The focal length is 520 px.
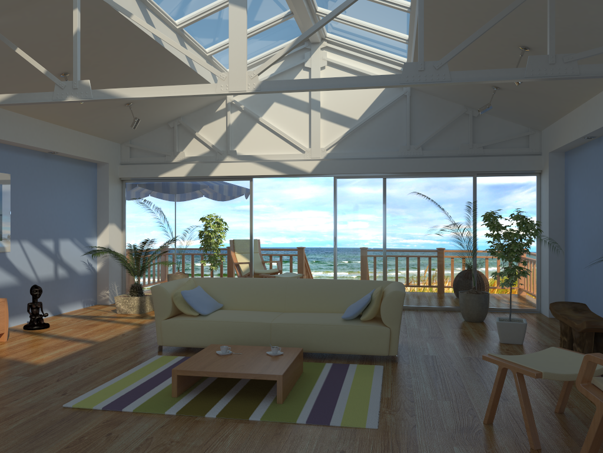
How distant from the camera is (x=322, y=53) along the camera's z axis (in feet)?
25.8

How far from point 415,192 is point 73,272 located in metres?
5.10

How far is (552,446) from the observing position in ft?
9.50

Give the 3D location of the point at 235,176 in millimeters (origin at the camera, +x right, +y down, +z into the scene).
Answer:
(-1019, -772, 8103)

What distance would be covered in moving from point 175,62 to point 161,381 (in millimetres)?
4007

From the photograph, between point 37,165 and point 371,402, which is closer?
point 371,402

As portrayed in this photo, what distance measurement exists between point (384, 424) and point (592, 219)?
4.16m

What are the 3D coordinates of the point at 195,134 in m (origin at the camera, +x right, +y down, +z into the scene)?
(-1.69, -1.46, 8.29)

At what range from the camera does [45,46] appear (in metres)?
5.07

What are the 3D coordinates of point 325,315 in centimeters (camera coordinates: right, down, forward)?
(24, 86, 504)

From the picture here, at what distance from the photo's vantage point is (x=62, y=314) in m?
7.22

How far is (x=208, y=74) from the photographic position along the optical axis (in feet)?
24.0

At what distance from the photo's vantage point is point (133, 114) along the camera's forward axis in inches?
294

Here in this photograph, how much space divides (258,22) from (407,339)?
444 cm

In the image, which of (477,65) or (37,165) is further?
(37,165)

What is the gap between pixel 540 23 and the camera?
4.28 metres

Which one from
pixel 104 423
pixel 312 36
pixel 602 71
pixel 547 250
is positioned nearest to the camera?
pixel 104 423

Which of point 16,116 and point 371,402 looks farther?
point 16,116

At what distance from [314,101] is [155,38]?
9.23 feet

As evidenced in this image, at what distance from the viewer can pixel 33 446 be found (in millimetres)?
2887

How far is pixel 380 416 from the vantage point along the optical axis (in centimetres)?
335

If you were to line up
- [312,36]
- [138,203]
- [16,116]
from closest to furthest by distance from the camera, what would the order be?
[16,116] < [312,36] < [138,203]

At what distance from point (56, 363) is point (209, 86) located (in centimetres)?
279
